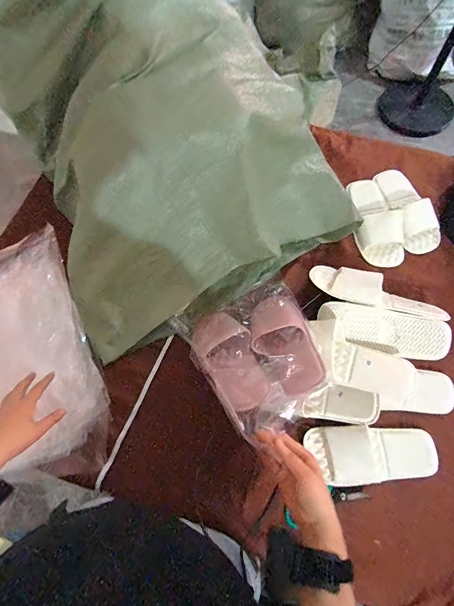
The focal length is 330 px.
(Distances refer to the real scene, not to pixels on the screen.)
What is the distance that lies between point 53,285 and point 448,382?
797mm

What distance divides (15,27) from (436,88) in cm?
208.3

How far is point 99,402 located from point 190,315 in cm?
24.6

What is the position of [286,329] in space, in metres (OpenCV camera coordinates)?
(0.111, 0.049, 0.613)

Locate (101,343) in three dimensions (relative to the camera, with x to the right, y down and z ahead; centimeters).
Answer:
(-25.0, 8.2, 66.1)

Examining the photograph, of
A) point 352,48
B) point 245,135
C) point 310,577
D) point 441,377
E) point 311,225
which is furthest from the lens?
point 352,48

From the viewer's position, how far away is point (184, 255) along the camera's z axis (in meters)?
0.657

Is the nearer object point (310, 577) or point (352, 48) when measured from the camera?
point (310, 577)

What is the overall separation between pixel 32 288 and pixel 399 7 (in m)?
2.384

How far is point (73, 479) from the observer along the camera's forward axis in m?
0.586

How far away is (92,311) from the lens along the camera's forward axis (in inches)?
26.02

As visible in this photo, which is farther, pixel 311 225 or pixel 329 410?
pixel 311 225

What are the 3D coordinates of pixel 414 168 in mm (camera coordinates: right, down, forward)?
(486, -347, 853)

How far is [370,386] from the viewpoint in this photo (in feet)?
1.991

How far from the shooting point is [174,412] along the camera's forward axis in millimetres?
647

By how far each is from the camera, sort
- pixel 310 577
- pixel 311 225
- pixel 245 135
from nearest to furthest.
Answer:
1. pixel 310 577
2. pixel 245 135
3. pixel 311 225

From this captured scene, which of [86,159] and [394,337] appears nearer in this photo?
[86,159]

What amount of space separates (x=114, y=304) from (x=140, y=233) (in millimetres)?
153

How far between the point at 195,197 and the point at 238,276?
21.3 centimetres

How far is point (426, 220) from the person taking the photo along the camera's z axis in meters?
0.745

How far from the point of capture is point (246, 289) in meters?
0.731

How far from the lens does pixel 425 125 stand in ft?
6.283

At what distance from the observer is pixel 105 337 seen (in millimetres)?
663
